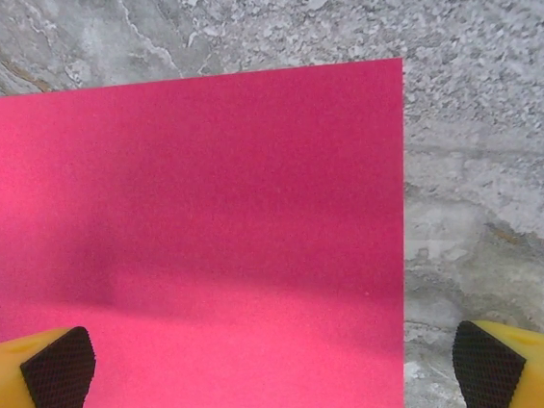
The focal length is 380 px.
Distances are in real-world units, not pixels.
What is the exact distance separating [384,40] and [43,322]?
0.12 metres

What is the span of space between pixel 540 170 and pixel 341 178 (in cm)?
4.4

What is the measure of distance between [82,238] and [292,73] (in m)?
0.07

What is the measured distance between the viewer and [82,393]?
9.1 cm

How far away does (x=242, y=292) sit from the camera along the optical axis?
102 mm

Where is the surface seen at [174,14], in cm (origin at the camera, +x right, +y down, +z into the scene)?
(-2.4, -4.6, 9.0)

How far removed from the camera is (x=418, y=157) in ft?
0.29

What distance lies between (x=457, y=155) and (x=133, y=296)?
93mm

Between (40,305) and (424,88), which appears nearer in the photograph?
(424,88)

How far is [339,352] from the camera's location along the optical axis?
0.10 m

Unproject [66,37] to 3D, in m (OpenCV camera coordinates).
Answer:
(-0.053, -0.043, 0.095)

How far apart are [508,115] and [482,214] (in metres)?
0.02

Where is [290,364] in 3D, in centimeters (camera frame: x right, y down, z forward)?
(0.5, 4.4, 10.4)

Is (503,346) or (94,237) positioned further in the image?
(94,237)

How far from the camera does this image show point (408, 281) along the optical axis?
9.4cm

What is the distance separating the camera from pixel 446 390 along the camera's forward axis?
0.323 ft

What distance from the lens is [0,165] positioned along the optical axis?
0.347 ft

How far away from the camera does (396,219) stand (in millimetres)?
91

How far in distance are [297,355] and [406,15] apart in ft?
0.29

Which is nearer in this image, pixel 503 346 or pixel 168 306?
pixel 503 346

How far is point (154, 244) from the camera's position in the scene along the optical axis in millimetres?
103
